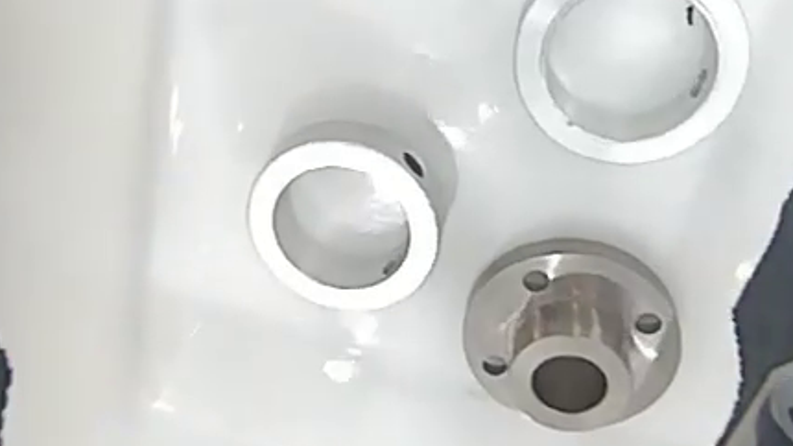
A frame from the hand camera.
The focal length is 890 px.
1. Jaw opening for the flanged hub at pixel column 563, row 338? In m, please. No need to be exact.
about 0.05 metres
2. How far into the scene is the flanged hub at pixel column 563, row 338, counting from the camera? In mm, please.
about 210 millimetres
